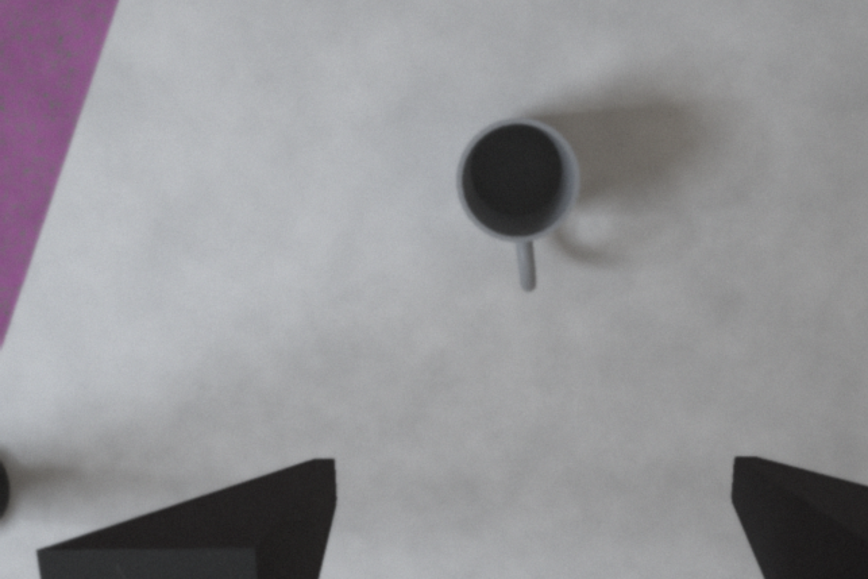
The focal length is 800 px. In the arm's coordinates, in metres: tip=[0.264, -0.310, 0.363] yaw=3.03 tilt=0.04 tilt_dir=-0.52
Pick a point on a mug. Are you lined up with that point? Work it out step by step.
Mug: at (519, 185)
Going straight down, the gripper lands at: (517, 242)
Error right in the picture ~ 0.002 m
Error up in the picture ~ 0.025 m
Picture right, in the arm's axes = (cos(yaw), sin(yaw)) = (cos(3.03), sin(3.03)) = (-0.994, 0.111)
Picture up, in the arm's axes = (-sin(yaw), cos(yaw)) = (-0.111, -0.994)
Move = error right * picture right + error up * picture up = 0.002 * (-0.994, 0.111) + 0.025 * (-0.111, -0.994) = (-0.005, -0.025) m
Target = tip + move = (0.264, -0.310) + (-0.005, -0.025) = (0.259, -0.335) m
Distance to move = sqrt((-0.005)**2 + (-0.025)**2) = 0.025 m
Lined up (within 0.02 m)? 0.025 >= 0.02, so no
